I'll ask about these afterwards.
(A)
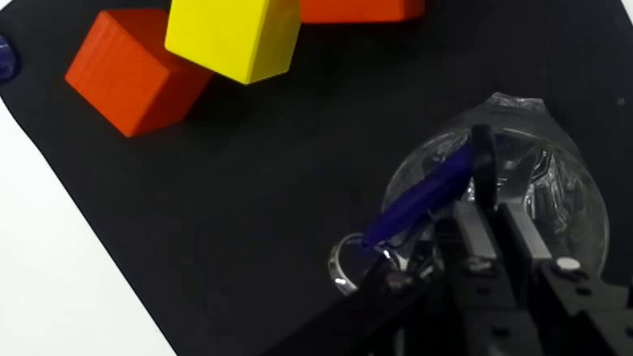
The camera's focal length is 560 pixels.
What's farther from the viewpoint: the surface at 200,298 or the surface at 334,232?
surface at 200,298
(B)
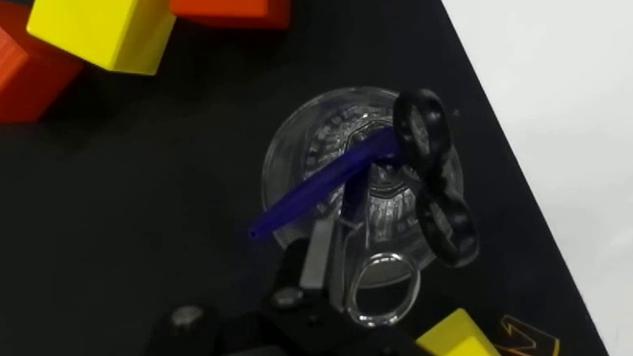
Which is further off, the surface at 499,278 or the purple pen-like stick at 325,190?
surface at 499,278
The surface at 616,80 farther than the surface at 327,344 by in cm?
20.1
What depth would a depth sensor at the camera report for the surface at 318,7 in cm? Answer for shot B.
32.5
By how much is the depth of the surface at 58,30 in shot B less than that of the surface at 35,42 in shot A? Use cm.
9.0
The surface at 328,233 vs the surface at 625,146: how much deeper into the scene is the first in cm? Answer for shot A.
8.3
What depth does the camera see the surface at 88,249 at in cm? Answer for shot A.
43.6
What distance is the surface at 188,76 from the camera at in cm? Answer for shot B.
34.5
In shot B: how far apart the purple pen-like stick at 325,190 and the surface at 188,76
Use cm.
15.2
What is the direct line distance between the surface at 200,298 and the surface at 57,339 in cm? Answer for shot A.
15.4
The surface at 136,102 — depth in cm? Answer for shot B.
35.3
